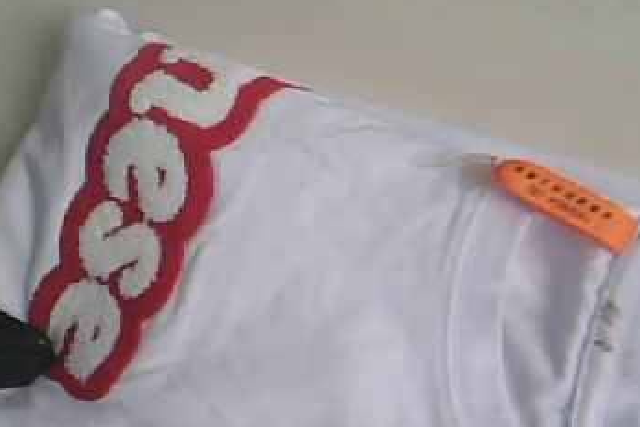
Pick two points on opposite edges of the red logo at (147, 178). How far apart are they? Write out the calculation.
True span ≈ 14.8 cm
Edge pixels: (55, 345), (215, 57)
Span in pixels = √((215 - 55)² + (345 - 57)²) = 329 px
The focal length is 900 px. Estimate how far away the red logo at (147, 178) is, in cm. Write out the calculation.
Depth = focal length × true span / span in pixels = 900 × 14.8 / 329 = 40.5 cm
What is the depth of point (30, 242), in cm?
42.2
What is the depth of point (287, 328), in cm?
37.0
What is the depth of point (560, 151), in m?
0.355
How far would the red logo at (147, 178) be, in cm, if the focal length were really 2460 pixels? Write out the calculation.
Depth = focal length × true span / span in pixels = 2460 × 14.8 / 329 = 110.7 cm
